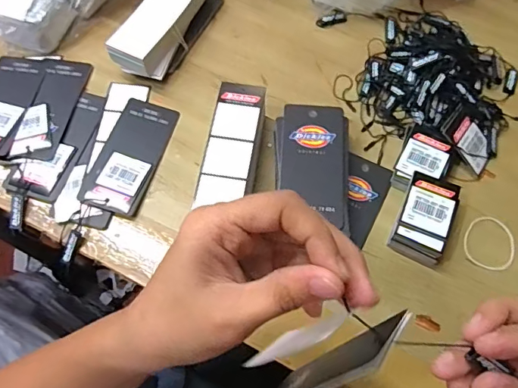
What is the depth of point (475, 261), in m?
0.365
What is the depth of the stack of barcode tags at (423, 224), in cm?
36.3
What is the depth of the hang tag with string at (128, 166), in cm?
38.4
